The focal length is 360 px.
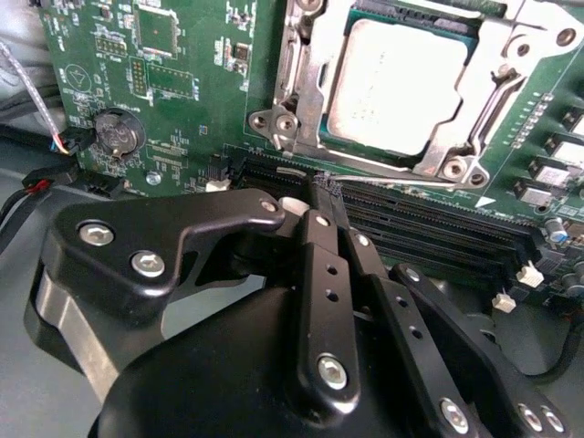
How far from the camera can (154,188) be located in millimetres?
193

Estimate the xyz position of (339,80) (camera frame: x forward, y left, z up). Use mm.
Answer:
(128, -17, 49)

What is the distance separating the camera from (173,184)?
18.8cm

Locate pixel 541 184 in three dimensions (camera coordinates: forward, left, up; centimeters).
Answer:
(14.2, -9.9, 1.3)

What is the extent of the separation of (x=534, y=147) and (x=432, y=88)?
4.9 cm

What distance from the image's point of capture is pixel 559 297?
18.1 cm

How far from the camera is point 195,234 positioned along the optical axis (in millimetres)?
89

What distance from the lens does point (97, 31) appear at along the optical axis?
0.474 feet

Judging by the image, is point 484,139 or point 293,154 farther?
point 293,154

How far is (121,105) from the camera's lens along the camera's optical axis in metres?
0.164

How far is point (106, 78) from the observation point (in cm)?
15.7

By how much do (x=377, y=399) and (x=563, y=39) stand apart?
0.123m

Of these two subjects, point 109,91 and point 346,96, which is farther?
point 109,91

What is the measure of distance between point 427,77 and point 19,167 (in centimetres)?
21.6

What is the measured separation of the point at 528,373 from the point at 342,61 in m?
0.159

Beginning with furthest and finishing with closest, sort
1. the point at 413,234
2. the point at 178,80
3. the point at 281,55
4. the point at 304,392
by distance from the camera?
the point at 413,234
the point at 178,80
the point at 281,55
the point at 304,392

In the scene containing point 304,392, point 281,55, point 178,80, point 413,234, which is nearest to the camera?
point 304,392

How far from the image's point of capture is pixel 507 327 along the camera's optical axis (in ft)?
0.588

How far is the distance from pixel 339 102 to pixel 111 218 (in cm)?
9.0

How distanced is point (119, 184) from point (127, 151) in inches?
1.09

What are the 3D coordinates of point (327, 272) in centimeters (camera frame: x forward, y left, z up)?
(9.3, -0.9, -1.4)

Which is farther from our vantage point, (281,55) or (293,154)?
(293,154)

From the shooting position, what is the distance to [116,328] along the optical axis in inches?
2.71
